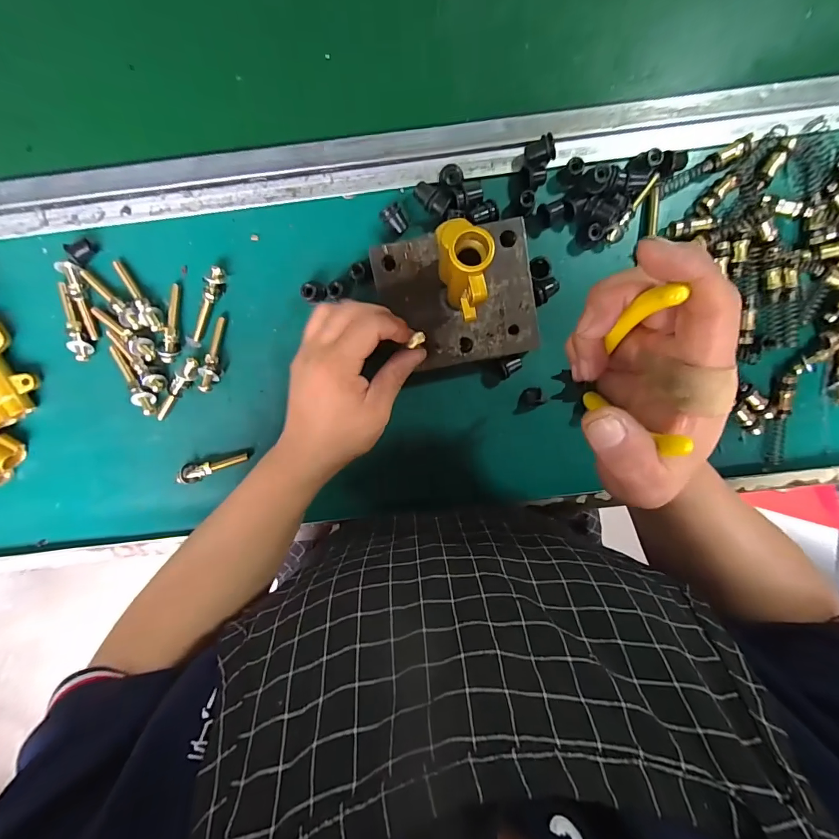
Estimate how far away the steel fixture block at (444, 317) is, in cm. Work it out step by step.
Opposite edges: (376, 302), (531, 275)
Physical size ≈ 12.7 cm
Size in the image = √((531 − 376)² + (302 − 275)²) = 157 px
Focal length ≈ 400 px
Distance = focal length × physical size ÷ size in the image = 400 × 12.7 ÷ 157 = 32.4 cm
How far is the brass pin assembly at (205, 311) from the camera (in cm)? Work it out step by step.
Opposite edges: (219, 265), (198, 347)
Physical size ≈ 7.0 cm
Size in the image = √((219 − 198)² + (347 − 265)²) = 85 px
Distance = focal length × physical size ÷ size in the image = 400 × 7.0 ÷ 85 = 32.9 cm
